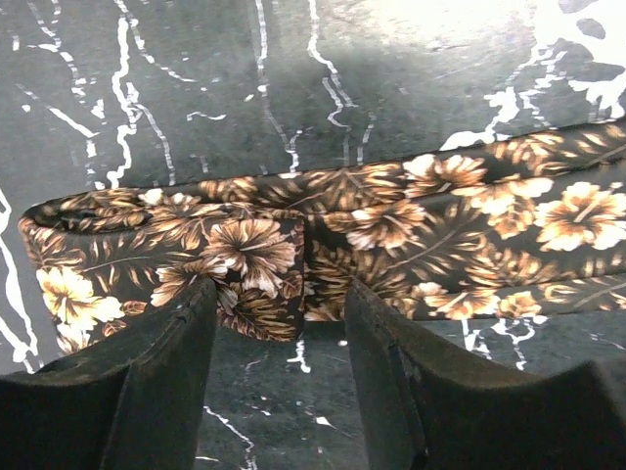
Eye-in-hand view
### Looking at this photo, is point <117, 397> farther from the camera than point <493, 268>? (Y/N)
N.

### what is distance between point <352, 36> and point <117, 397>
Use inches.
5 inches.

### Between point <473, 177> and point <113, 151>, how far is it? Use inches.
5 inches.

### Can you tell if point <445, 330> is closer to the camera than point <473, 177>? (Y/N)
N.

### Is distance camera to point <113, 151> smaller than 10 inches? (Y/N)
Y.

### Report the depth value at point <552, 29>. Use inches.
5 inches.

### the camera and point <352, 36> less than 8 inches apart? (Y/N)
Y.

